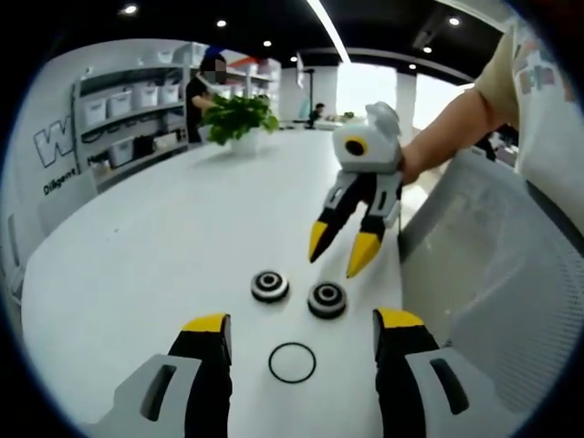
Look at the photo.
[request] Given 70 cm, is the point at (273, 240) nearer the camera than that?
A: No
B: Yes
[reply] B
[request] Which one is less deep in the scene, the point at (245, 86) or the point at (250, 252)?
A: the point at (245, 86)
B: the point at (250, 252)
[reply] B
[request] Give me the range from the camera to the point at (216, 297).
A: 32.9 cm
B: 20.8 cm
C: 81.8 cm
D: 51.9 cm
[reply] B
